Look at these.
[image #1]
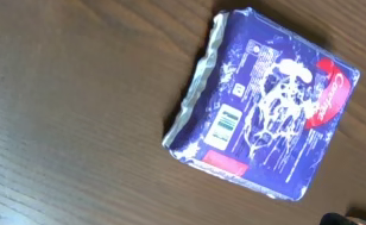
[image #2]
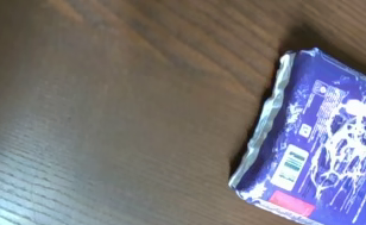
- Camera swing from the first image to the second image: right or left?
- left
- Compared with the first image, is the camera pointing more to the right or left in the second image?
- left
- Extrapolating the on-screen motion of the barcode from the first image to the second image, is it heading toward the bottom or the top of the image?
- the bottom
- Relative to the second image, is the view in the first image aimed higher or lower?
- lower
